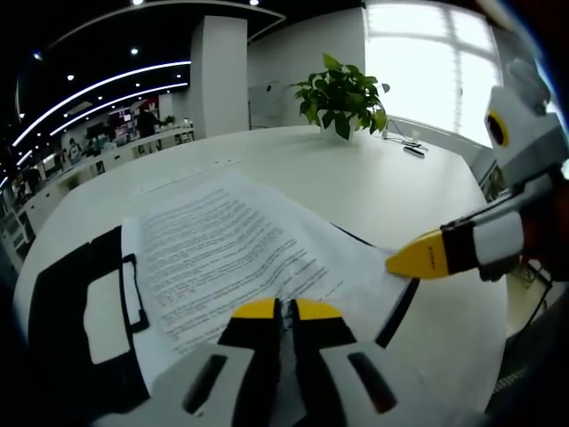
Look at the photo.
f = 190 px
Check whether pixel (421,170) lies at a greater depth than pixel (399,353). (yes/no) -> yes
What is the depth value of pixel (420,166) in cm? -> 47.5 cm
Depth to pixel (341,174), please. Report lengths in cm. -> 35.8 cm
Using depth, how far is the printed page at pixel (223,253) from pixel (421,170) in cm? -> 56.2 cm
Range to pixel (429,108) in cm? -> 134.6 cm
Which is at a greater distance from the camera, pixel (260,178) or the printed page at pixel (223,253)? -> pixel (260,178)
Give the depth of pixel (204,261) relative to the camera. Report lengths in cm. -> 14.9 cm
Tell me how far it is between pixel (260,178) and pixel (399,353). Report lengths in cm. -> 32.6 cm
